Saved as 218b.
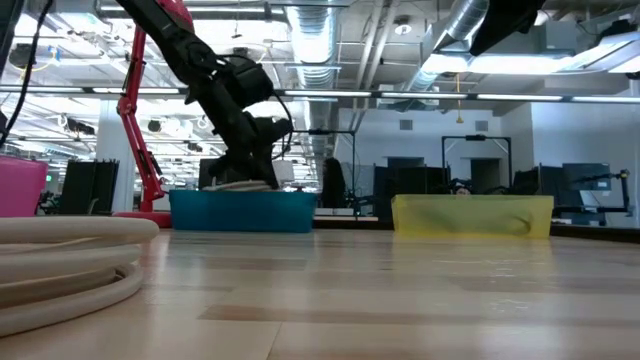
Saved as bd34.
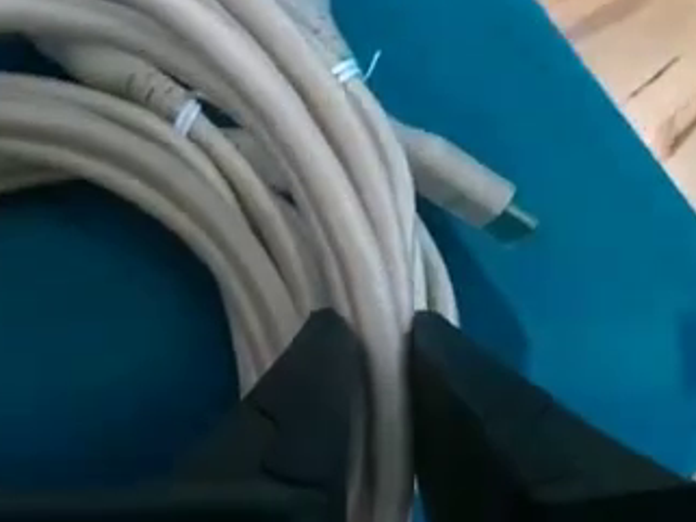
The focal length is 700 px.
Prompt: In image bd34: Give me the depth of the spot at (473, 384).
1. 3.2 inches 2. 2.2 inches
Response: 1.

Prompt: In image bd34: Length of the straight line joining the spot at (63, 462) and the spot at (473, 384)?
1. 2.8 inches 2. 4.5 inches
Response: 2.

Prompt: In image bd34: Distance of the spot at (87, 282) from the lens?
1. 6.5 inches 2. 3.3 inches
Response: 1.

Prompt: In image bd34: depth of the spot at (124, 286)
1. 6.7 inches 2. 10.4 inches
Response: 1.

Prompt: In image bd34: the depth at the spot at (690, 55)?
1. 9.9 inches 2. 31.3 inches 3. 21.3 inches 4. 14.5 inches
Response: 1.

